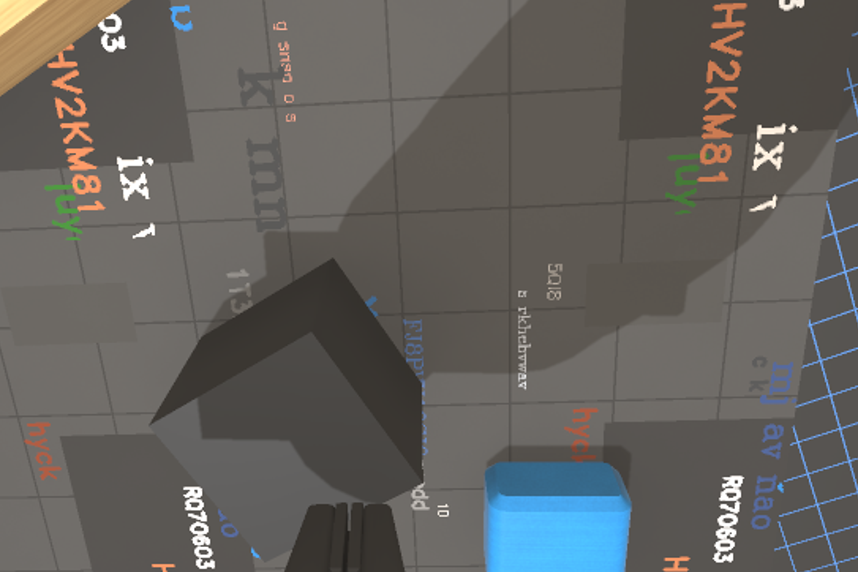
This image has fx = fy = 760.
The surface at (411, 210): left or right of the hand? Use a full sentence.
In the photo, the surface at (411, 210) is found to the right of the gripper.
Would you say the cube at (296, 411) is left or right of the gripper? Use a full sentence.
Relative to the end effector, the cube at (296, 411) falls on the left.
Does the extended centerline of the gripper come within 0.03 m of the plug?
no
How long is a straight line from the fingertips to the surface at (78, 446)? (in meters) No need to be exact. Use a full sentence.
From the fingertips, the distance to the surface at (78, 446) comes to 0.12 m.
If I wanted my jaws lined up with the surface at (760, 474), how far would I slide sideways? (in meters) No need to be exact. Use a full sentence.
Relative to the jaws, the side-to-side position of the surface at (760, 474) is 0.12 m to the right.
